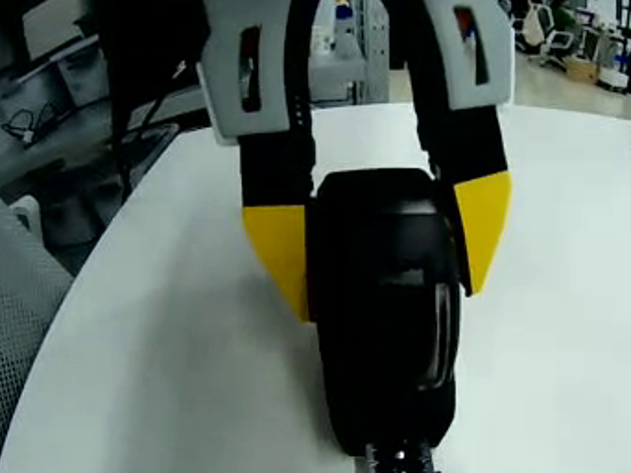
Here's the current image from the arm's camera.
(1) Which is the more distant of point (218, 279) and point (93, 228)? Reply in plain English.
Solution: Point (93, 228) lies farther out.
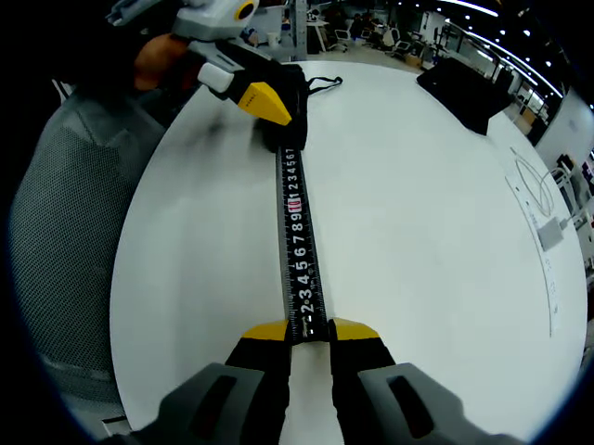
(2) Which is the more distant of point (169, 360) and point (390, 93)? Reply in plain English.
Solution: Point (390, 93) lies farther out.
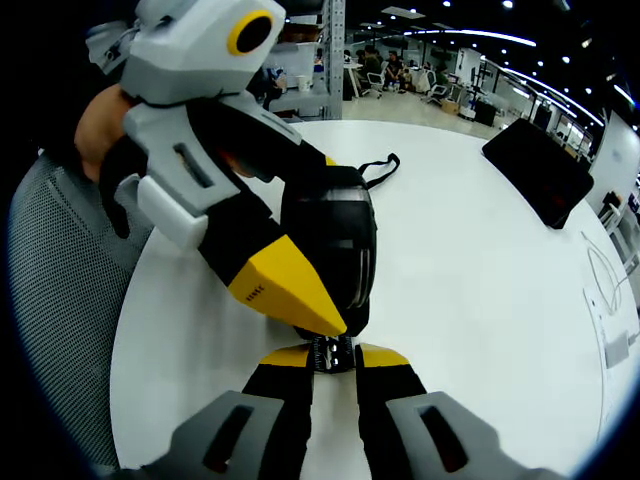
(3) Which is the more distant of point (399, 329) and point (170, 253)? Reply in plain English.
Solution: Point (170, 253) lies farther out.
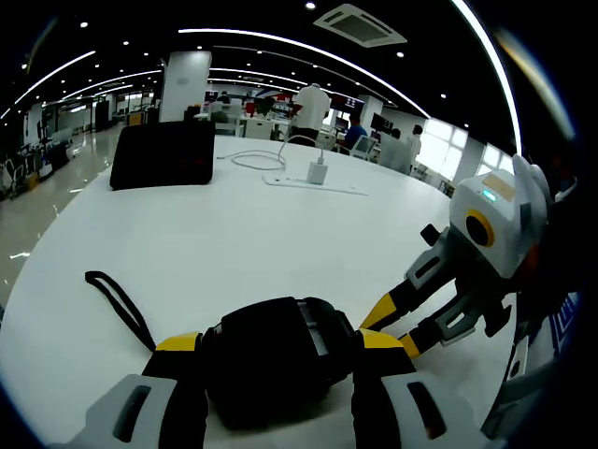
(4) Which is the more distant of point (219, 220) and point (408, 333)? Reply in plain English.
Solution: Point (219, 220) lies farther out.
